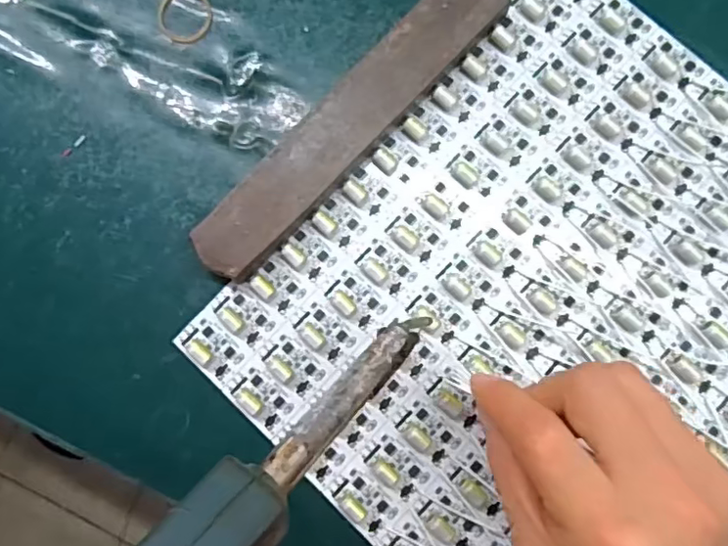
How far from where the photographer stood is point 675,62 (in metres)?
0.309

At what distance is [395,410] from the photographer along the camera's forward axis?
292 millimetres

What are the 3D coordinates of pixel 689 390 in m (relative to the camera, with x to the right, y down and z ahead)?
(0.154, 0.056, 0.290)

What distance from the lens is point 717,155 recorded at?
30.5cm

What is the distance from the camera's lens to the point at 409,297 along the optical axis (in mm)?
296

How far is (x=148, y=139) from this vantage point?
30.4cm

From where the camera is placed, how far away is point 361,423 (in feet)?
0.953

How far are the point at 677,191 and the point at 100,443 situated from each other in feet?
1.036

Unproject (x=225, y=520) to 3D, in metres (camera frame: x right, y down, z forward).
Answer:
(-0.042, 0.074, 0.176)

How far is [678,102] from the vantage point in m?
0.307

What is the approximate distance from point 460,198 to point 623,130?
9.1cm

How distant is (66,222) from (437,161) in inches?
7.72

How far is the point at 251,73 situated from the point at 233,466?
0.208 m

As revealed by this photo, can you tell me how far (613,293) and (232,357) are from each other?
0.628 ft

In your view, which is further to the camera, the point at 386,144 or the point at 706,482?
the point at 386,144

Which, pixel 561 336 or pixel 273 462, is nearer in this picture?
pixel 273 462

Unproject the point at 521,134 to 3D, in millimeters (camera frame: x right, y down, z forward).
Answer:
(80, -71, 304)

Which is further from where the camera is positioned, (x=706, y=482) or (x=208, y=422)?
(x=208, y=422)

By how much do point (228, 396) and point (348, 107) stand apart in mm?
156

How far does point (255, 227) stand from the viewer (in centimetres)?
28.4

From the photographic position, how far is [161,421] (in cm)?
29.3
